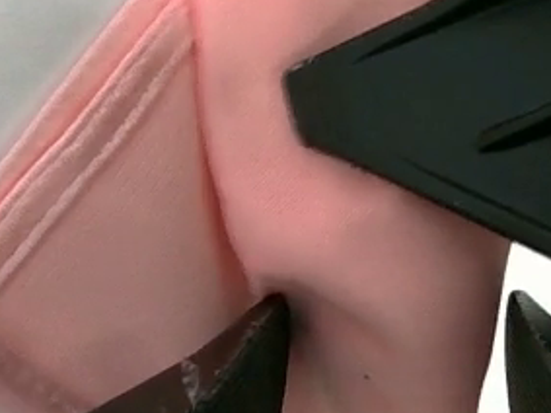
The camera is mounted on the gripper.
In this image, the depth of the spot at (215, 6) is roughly 134mm.
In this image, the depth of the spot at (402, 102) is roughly 120mm.
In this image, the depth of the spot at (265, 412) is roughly 130mm.
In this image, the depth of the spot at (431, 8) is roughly 118mm.
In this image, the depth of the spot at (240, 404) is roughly 111mm.
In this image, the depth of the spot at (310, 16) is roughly 137mm.
